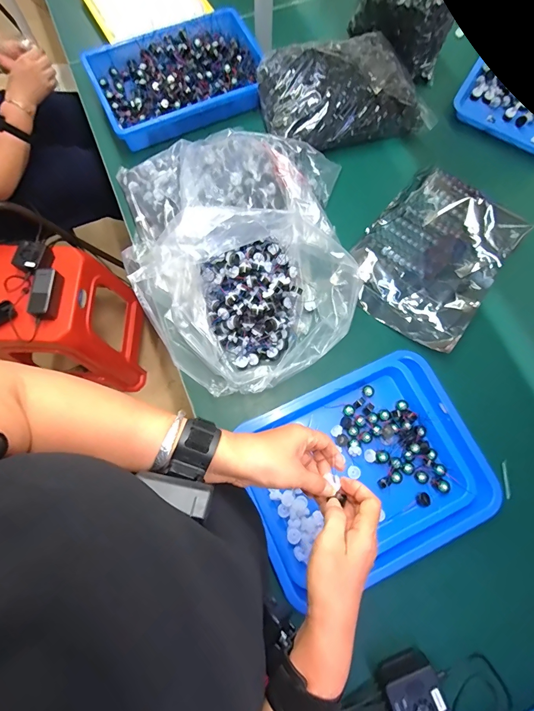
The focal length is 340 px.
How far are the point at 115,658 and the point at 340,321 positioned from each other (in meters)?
0.524

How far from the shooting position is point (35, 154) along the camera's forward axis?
944mm

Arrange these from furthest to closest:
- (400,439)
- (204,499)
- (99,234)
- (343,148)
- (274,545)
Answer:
(99,234)
(343,148)
(400,439)
(274,545)
(204,499)

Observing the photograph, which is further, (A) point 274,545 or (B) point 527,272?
(B) point 527,272

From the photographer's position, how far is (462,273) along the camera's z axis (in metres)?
0.652

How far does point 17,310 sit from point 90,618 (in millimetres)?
989

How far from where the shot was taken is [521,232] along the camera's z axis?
27.39 inches

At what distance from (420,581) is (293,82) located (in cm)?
97.9

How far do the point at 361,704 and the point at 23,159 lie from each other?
1.338 m

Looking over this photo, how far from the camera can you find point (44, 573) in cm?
15.8

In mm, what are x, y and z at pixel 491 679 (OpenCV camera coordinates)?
(332, 480, 507)

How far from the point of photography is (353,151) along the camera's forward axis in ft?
2.584

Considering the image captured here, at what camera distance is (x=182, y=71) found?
74.1 cm

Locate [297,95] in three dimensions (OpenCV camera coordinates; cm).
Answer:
(6.2, -53.0, 69.7)

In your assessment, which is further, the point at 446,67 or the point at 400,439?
the point at 446,67

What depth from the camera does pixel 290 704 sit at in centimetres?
28.2

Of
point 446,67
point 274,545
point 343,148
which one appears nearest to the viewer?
point 274,545

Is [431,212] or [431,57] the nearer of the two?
[431,212]

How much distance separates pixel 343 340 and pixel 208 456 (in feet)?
1.362

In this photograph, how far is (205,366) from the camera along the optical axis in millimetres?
615

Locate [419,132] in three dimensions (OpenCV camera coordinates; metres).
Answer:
(0.337, -0.496, 0.762)

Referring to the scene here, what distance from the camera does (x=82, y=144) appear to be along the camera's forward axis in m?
1.012

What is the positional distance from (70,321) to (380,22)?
1038 mm
